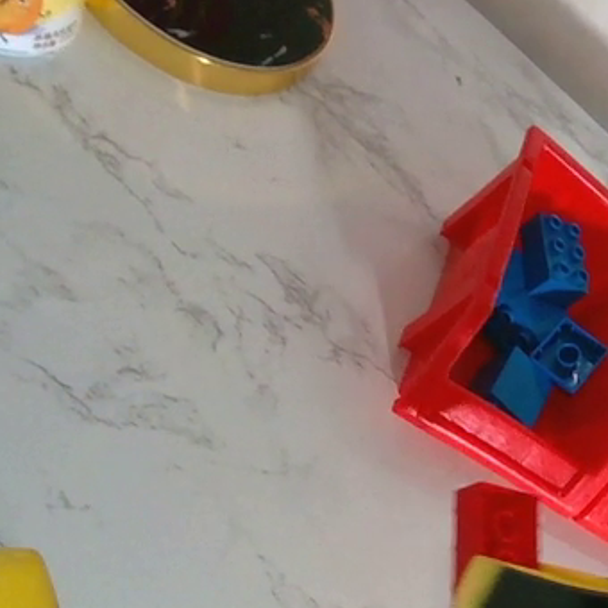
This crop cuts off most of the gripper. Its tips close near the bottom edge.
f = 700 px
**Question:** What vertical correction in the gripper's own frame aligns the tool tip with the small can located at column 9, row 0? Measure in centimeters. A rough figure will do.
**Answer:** The TCP, moving up or down in the gripper's own frame to center on the small can located at column 9, row 0, needs to go 7 centimeters up.

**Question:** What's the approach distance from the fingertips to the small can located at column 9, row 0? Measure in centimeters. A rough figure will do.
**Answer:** About 27 centimeters along the axis.

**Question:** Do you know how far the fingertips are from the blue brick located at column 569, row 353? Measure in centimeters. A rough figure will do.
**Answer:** Something like 32 centimeters.

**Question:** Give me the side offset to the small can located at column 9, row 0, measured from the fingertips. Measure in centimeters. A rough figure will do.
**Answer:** From here, 17 centimeters left.

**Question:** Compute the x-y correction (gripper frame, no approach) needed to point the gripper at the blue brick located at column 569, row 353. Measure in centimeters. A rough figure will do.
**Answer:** It's 9 centimeters right and 11 centimeters down in the gripper's frame.

